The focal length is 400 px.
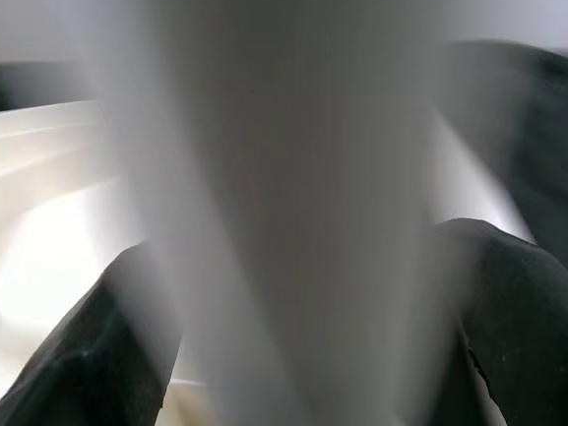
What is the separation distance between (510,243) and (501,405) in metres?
0.033

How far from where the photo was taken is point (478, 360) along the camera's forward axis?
85 mm

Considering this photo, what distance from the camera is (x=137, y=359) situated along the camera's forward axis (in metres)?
0.070

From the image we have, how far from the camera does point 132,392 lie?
0.227ft

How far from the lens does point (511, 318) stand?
68 mm

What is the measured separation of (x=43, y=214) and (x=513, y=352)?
0.262 meters

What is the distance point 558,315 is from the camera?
6.5cm

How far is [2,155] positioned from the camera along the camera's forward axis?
0.275 meters

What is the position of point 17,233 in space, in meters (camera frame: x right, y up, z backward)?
(-0.157, -0.012, -0.233)

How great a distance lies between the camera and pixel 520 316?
67 millimetres

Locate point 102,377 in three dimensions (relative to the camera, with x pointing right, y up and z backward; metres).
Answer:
(-0.028, -0.025, -0.062)

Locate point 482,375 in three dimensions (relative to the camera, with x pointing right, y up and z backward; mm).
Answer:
(44, -36, -88)

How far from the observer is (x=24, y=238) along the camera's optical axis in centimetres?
22.9

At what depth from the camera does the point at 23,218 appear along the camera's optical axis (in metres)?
0.246
